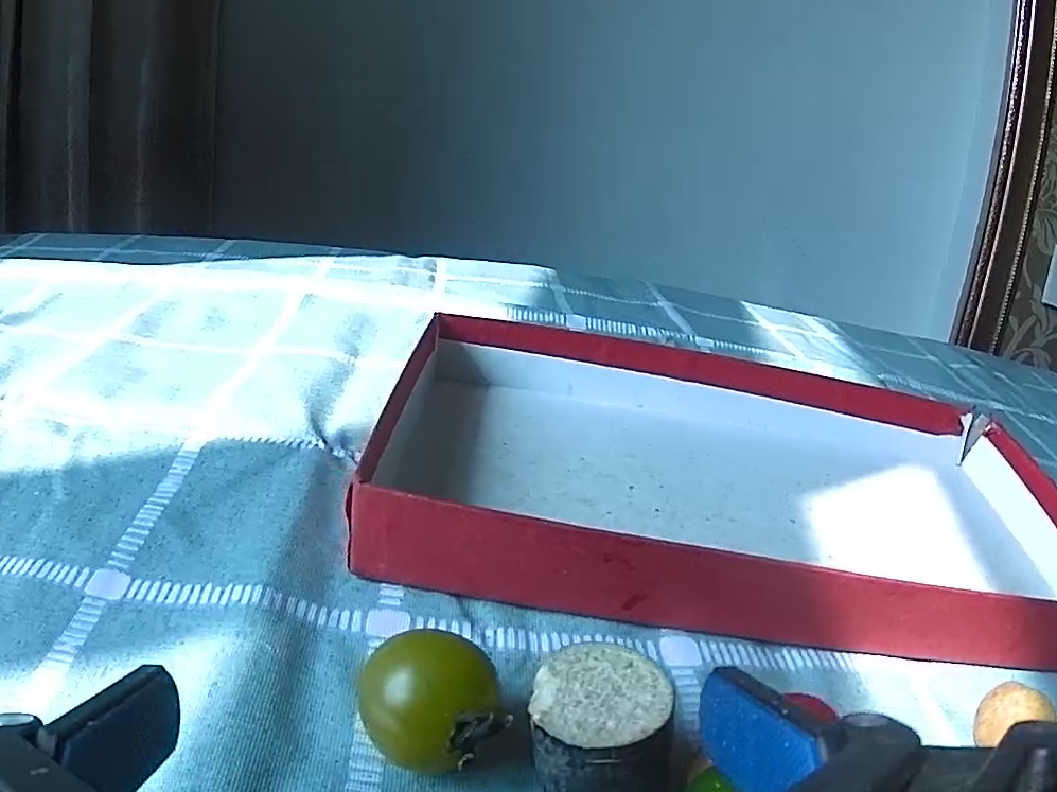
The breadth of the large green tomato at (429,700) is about 3.3 cm.
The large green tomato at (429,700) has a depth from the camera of 17.2 cm.
